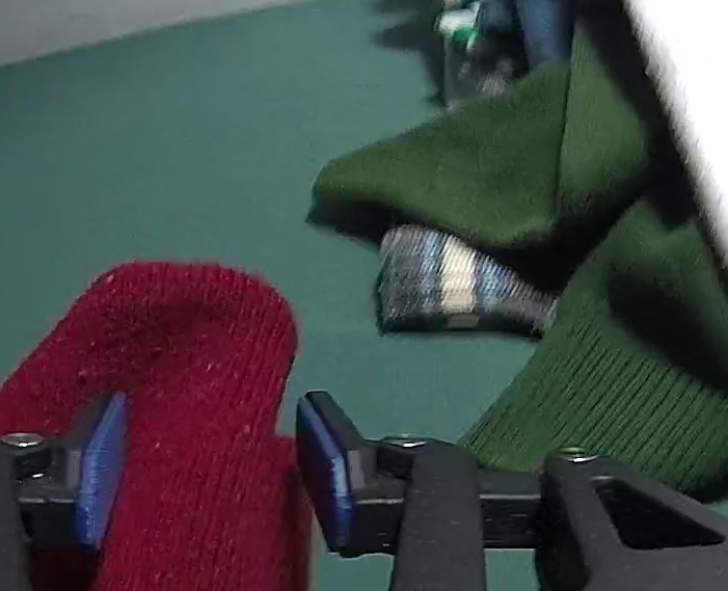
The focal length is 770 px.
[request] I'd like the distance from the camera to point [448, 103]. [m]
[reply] About 0.337 meters.
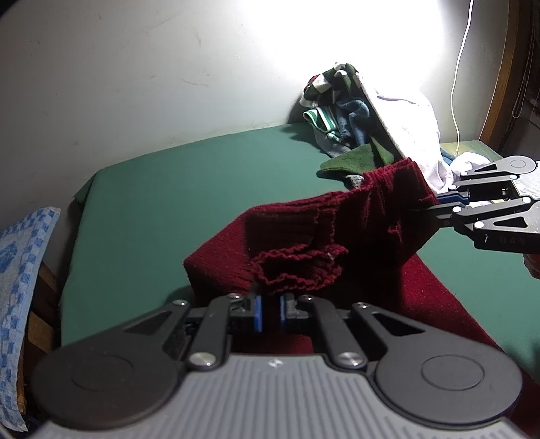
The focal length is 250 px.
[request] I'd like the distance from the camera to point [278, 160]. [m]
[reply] About 0.461 meters.
